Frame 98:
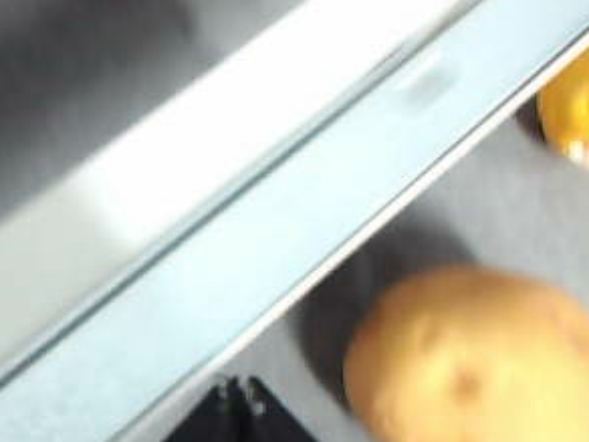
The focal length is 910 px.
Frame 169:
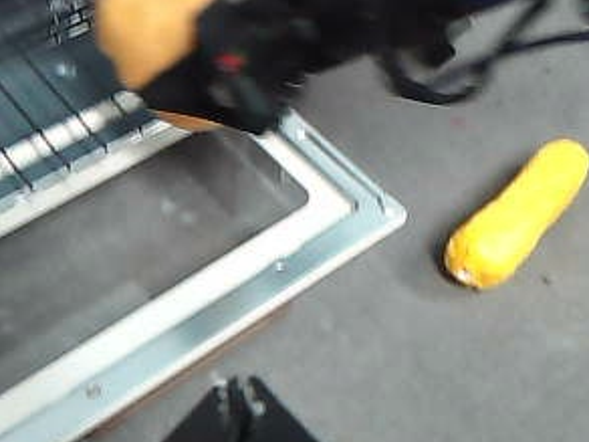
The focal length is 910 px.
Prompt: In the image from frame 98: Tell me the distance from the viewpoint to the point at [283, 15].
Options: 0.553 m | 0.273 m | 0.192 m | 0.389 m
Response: 0.273 m

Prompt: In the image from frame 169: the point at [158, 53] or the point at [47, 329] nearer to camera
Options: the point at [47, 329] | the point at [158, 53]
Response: the point at [158, 53]

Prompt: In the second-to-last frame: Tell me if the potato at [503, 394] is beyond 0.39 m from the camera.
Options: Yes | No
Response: No

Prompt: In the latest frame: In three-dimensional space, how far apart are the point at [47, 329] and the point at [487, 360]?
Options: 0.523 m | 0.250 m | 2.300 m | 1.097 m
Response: 0.250 m

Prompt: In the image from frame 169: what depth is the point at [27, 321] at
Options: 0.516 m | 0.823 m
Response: 0.516 m

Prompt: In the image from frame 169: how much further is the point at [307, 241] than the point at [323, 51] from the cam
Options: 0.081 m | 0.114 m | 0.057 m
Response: 0.114 m

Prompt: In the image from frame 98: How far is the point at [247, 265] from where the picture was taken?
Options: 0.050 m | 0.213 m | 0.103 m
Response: 0.213 m

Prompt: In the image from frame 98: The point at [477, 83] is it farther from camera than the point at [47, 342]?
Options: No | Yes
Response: Yes

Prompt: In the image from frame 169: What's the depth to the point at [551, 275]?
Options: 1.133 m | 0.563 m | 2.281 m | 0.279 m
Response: 0.563 m

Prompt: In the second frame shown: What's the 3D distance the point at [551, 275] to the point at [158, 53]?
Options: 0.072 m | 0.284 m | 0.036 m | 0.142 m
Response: 0.284 m

